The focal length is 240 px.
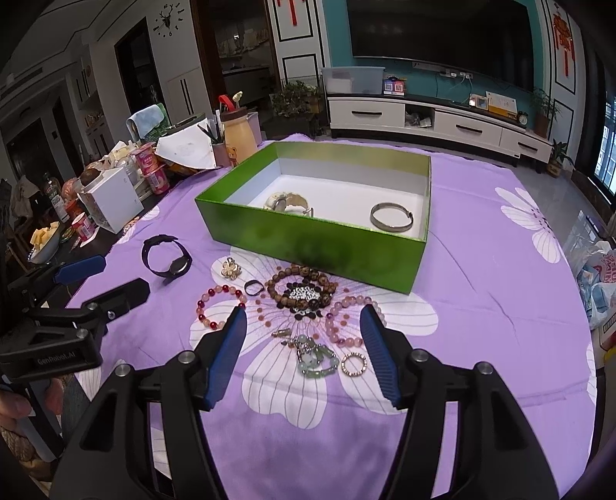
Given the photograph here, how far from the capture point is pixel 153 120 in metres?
0.54

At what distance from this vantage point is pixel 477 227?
28.1 centimetres

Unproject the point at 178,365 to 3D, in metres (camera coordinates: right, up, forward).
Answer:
(-0.044, -0.040, 0.067)

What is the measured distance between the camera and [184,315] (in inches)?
9.42

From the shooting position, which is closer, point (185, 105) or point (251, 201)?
point (251, 201)

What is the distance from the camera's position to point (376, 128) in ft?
5.32

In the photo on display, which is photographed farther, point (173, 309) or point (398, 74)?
point (398, 74)

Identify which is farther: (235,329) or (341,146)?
(341,146)

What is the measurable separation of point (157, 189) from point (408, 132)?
175.4 cm

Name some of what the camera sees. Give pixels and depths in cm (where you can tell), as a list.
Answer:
- brown wooden bead bracelet (302, 292)
- gold brooch (230, 268): 26.9 cm
- small sparkly ring (354, 364)
- red-and-pink bead bracelet (220, 308)
- green bead bracelet (316, 360)
- green box (308, 239): 23.4 cm

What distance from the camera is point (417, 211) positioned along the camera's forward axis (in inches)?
12.41

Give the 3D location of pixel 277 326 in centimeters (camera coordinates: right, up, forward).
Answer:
(-2.6, -7.4, 22.1)

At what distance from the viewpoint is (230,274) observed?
26.5 cm

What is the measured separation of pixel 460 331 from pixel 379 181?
0.868 ft

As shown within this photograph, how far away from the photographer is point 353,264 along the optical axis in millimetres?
230

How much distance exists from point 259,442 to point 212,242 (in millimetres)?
268

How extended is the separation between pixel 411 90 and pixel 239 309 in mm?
2198

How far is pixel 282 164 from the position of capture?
429 millimetres
